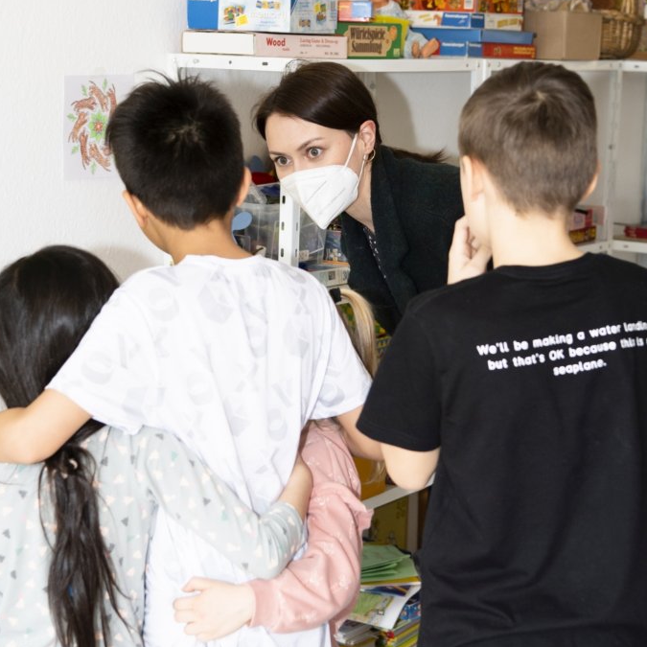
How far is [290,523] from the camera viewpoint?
1.23 meters

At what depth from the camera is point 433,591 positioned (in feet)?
3.67

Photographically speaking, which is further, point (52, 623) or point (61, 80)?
point (61, 80)

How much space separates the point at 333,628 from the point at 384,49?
1386 millimetres

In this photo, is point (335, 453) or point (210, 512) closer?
point (210, 512)

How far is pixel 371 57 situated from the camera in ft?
7.66

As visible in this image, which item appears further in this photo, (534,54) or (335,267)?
(534,54)

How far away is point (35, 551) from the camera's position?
119cm

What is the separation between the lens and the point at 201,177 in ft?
4.10

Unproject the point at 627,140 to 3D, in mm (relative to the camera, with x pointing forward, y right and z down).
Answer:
(3585, 1001, -604)

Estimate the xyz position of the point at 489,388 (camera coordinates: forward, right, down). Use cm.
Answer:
(105, 16, 6)

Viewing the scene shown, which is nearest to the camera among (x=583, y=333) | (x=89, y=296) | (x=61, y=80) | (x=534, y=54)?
(x=583, y=333)

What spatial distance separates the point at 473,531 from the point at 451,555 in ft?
0.11

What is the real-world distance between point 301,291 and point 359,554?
36 centimetres

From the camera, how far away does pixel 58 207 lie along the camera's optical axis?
2.11 m

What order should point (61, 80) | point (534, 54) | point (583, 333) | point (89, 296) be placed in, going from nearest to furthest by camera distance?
point (583, 333) → point (89, 296) → point (61, 80) → point (534, 54)

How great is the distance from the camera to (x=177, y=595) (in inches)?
48.8

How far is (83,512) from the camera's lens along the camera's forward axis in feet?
3.88

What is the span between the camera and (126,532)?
1217 millimetres

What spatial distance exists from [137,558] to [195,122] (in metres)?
0.51

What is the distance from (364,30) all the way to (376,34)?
39mm

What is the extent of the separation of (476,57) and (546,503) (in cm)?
173

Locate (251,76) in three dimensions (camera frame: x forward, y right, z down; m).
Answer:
(2.50, -0.17, -0.57)
